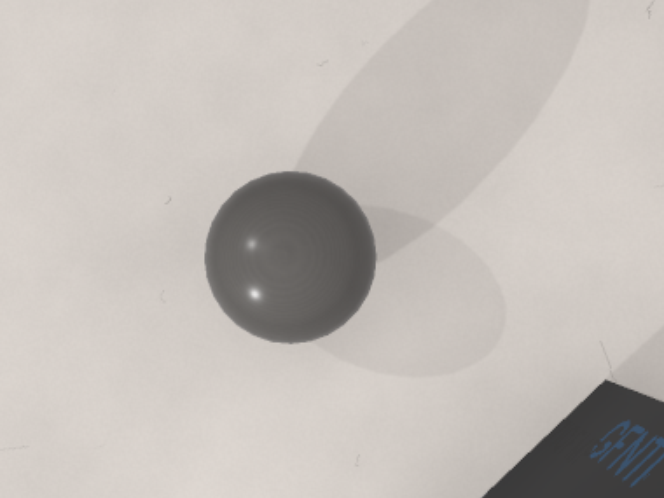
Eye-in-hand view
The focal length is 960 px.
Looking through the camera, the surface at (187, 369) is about 23 centimetres away.
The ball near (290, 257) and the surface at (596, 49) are 9 centimetres apart.
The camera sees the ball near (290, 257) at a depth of 19 centimetres.
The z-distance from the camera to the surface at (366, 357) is 23 centimetres.
